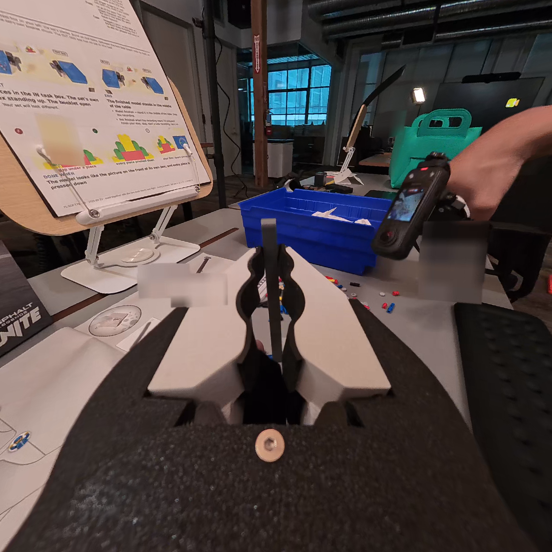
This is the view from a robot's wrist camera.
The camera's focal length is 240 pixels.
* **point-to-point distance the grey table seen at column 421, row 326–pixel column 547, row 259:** 278.1 centimeters.
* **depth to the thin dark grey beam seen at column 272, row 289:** 15.1 centimeters.
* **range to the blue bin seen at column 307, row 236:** 46.8 centimeters.
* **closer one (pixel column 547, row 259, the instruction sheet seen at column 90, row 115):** The instruction sheet seen at column 90, row 115.
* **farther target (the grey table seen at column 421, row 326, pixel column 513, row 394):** The grey table seen at column 421, row 326.
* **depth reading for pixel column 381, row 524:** 4.0 centimeters.
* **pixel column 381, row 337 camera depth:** 8.0 centimeters.
